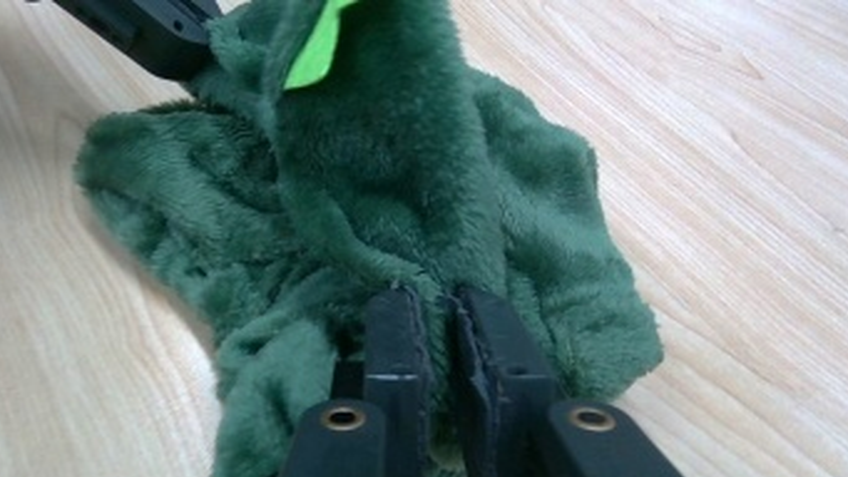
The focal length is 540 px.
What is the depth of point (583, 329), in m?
0.116
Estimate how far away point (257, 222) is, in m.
0.155
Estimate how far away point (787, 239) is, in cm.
20.2
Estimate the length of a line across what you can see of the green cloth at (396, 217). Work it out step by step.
Physical size ≈ 11.5 cm
Edge pixels: (192, 305), (581, 139)
Size in pixels = √((581 − 192)² + (305 − 139)²) = 423 px
